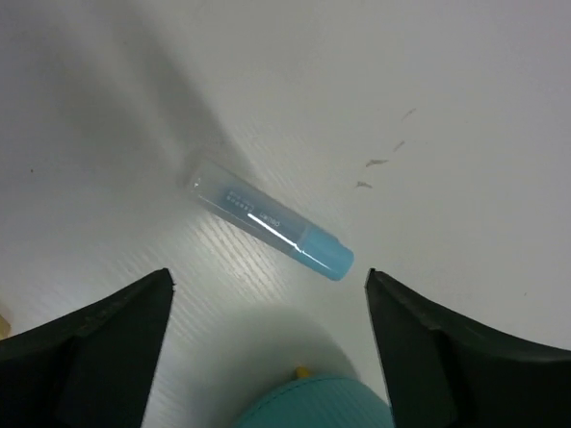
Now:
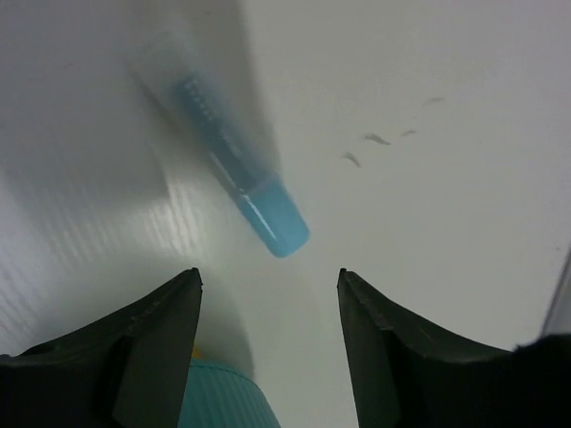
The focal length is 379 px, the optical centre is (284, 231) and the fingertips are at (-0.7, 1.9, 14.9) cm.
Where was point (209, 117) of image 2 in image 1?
[249, 210]
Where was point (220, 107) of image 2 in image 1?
[254, 201]
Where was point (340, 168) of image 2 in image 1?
[357, 196]
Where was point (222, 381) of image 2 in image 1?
[333, 387]
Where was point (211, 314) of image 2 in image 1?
[307, 341]
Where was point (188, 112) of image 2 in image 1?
[235, 212]
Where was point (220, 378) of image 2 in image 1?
[331, 385]
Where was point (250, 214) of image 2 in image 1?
[303, 258]
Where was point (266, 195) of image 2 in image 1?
[310, 241]
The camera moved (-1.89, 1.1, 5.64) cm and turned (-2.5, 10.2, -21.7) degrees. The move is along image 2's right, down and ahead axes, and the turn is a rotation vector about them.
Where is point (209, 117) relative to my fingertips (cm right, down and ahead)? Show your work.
Match in image 1: (249, 210)
Lens distortion: small
Without the rotation = (249, 210) rotated by (2.5, -10.2, 21.7) degrees = (194, 168)
Parallax in y = 168 − 117 = 51 px
Pixels from centre = 168 − 231 = -63 px
Depth = (focal length × move down − pixels from centre × move ahead) / parallax = (379 × 1.1 − (-63) × 5.64) / 51 = (416.9 − (-355.32)) / 51 = 772.22 / 51 = 15.1 cm
Right of the camera = (x − centre x) × depth / focal length = (209 − 284) × 15.1 / 379 = -3.0 cm
Down from the camera = (y − centre y) × depth / focal length = (117 − 231) × 15.1 / 379 = -4.5 cm
Offset = (right, down, depth) − fingertips = (-3.0, -4.5, 15.1) − (-0.7, 1.9, 14.9) = (-2.3, -6.4, 0.2) cm
If I closed now, would that point be between the fingertips? no
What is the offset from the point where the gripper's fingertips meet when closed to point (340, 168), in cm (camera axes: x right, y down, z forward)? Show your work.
Match in image 1: (357, 196)
Lens distortion: small
Without the rotation = (357, 196) rotated by (2.5, -10.2, 21.7) degrees = (301, 197)
Parallax in x = 301 − 340 = -39 px
Pixels from centre = 301 − 284 = 17 px
Depth = (focal length × move right − pixels from centre × move ahead) / parallax = (379 × (-1.89) − 17 × 5.64) / (-39) = (-716.31 − 95.88) / (-39) = -812.19 / (-39) = 20.8 cm
Right of the camera = (x − centre x) × depth / focal length = (340 − 284) × 20.8 / 379 = 3.1 cm
Down from the camera = (y − centre y) × depth / focal length = (168 − 231) × 20.8 / 379 = -3.5 cm
Offset = (right, down, depth) − fingertips = (3.1, -3.5, 20.8) − (-0.7, 1.9, 14.9) = (3.8, -5.4, 5.9) cm
If I closed now, would that point be between the fingertips? no
